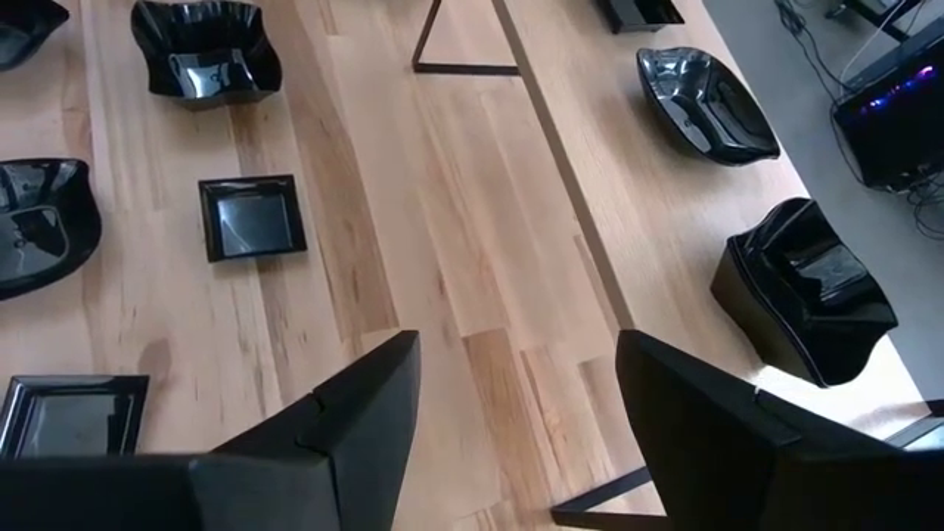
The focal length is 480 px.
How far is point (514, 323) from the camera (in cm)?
39.1
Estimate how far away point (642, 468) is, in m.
0.383
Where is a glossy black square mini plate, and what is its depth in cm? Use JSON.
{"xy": [254, 227], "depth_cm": 33.3}
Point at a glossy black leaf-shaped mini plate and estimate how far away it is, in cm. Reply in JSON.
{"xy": [50, 220], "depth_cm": 28.0}
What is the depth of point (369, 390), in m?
0.074
